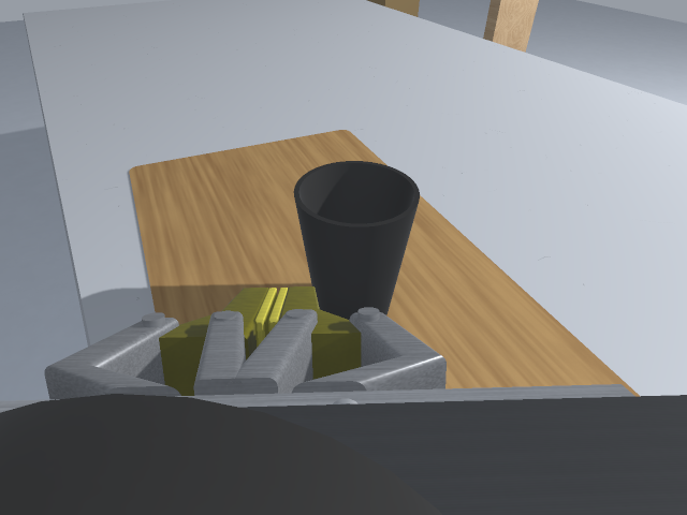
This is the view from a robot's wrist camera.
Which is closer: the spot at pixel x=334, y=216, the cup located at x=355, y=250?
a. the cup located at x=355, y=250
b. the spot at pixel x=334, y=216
a. the cup located at x=355, y=250

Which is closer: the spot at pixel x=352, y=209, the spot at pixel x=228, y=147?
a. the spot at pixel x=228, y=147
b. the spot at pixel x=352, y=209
b. the spot at pixel x=352, y=209

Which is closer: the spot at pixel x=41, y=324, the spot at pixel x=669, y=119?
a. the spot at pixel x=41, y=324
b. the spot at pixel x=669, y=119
b. the spot at pixel x=669, y=119

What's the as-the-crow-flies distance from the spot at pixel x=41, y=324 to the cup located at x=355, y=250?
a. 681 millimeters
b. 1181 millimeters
b. 1181 millimeters

